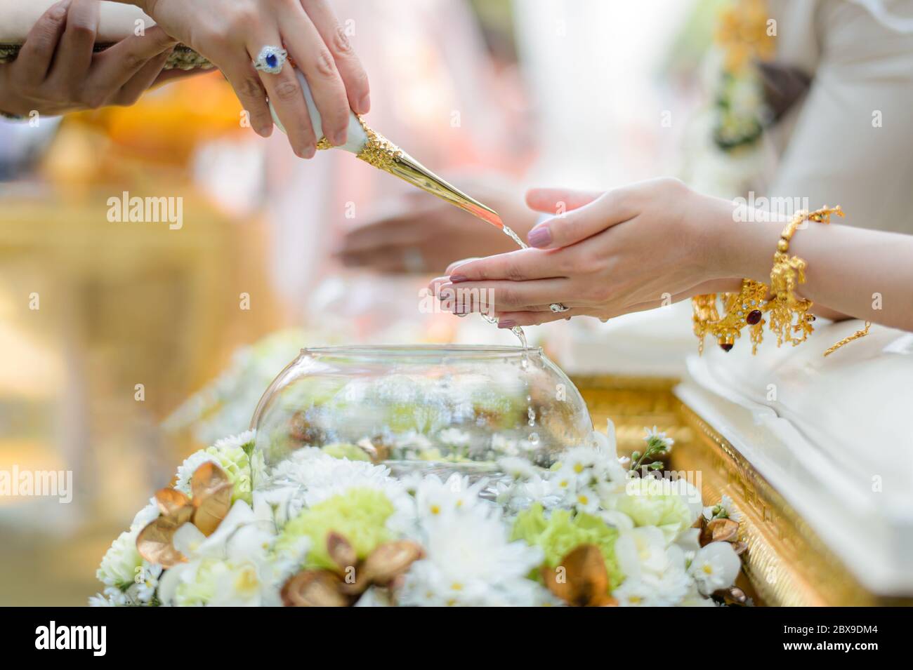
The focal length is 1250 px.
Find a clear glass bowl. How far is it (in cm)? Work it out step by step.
Position in the image: (423, 407)
Edge pixels: (256, 407), (585, 407)
Size in pixels = 585 - 256 = 329 px
Physical size ≈ 17.5 cm
Distance = focal length · physical size / size in pixels = 1250 · 17.5 / 329 = 66.5 cm
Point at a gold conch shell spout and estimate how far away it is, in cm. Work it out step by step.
Position in the image: (416, 173)
Edge pixels: (322, 139), (503, 224)
Size in pixels = √((503 - 322)² + (224 - 139)²) = 200 px
Physical size ≈ 11.6 cm
Distance = focal length · physical size / size in pixels = 1250 · 11.6 / 200 = 72.5 cm
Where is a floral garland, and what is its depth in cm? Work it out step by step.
Position in the image: (428, 532)
Edge pixels: (108, 551), (738, 532)
Size in pixels = √((738 - 108)² + (551 - 532)²) = 630 px
Physical size ≈ 30.5 cm
Distance = focal length · physical size / size in pixels = 1250 · 30.5 / 630 = 60.5 cm
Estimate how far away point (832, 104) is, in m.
0.905
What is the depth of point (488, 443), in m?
0.662
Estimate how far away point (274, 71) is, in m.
0.663
